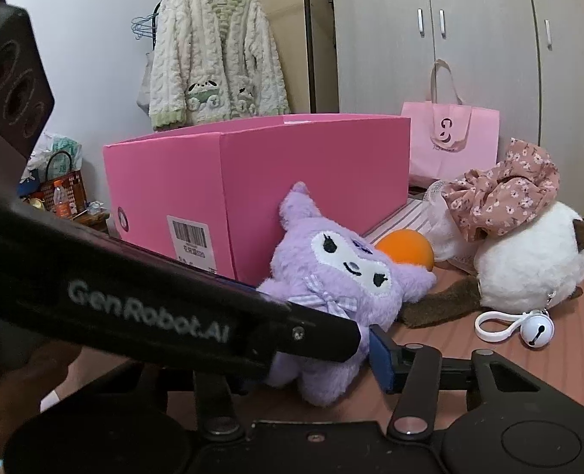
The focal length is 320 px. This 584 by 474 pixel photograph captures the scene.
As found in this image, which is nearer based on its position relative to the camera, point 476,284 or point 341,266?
point 341,266

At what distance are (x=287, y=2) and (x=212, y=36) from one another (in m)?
0.422

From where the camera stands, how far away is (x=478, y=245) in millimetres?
199

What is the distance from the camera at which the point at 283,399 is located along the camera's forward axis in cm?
13.6

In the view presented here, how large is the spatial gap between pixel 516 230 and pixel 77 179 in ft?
5.084

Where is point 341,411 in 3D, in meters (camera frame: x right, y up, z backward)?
(0.021, -0.077, -0.126)

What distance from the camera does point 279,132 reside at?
18.4cm

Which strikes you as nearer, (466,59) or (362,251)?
(362,251)

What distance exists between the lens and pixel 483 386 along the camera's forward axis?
63 millimetres

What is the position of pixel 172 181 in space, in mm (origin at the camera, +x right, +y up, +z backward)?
(-78, 37, -198)

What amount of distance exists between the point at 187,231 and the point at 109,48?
5.287 ft

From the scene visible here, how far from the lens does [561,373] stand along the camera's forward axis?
118mm

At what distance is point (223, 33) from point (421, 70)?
73.8 cm

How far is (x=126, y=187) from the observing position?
10.08 inches

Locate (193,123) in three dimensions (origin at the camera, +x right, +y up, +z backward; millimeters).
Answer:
(-354, 405, -1054)

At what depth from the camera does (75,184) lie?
1.121m

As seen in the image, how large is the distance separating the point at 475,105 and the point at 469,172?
2.776 ft

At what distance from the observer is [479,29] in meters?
0.731

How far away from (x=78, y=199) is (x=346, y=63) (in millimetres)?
1192

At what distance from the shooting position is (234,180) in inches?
6.63

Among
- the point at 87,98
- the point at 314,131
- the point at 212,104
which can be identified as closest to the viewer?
the point at 314,131

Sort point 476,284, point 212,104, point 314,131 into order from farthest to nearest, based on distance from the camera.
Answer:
point 212,104 → point 314,131 → point 476,284

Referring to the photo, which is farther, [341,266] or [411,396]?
[341,266]
